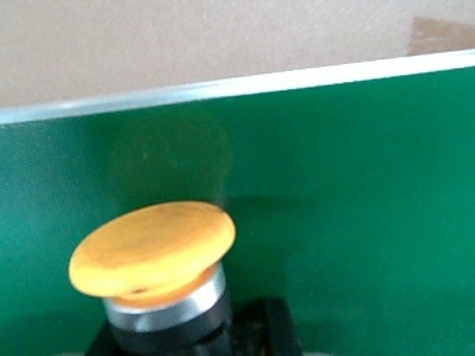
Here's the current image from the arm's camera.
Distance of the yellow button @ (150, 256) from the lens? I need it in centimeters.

~12.0 centimeters.

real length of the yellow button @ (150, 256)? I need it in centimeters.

~3.9 centimeters.

